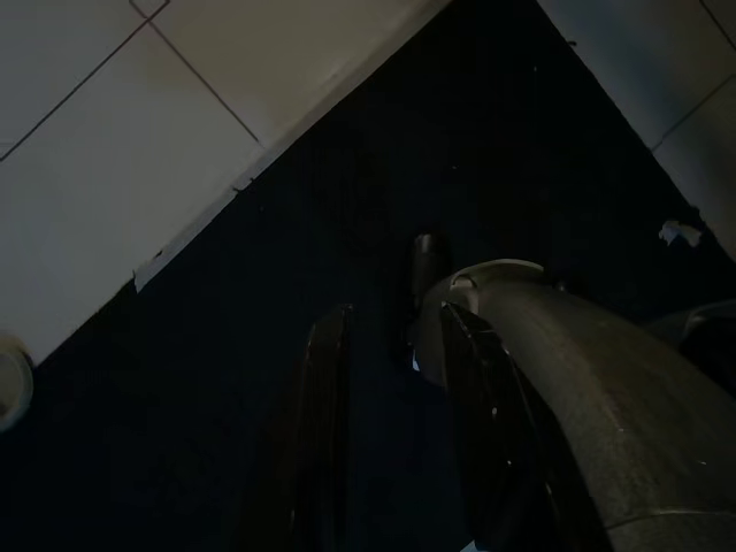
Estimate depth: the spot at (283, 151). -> Around 61.1 centimeters.
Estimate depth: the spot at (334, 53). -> Around 60.7 centimeters.
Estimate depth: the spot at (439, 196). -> Around 62.6 centimeters.
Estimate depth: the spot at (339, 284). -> Around 62.6 centimeters.
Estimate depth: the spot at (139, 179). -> Around 60.3 centimeters.
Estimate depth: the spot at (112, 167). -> Around 59.8 centimeters.
